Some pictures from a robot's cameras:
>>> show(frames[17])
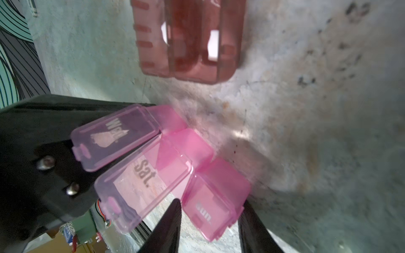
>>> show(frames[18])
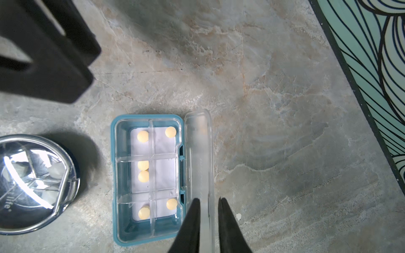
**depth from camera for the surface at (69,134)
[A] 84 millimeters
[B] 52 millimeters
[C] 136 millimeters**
C

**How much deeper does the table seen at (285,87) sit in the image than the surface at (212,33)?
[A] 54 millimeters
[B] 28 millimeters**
B

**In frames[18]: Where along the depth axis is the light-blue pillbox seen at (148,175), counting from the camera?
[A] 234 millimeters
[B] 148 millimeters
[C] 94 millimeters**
B

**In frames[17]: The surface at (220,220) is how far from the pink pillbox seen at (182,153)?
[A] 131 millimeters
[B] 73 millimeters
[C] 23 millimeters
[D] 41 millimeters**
D

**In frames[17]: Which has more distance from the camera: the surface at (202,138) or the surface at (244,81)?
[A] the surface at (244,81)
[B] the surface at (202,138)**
B

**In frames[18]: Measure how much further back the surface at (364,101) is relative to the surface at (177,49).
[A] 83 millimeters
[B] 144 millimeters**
A

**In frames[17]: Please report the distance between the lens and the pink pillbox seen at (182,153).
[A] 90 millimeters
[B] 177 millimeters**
A

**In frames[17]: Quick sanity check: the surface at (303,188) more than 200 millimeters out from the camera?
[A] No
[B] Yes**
A

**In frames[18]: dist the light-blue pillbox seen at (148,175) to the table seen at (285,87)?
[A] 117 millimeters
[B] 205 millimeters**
B

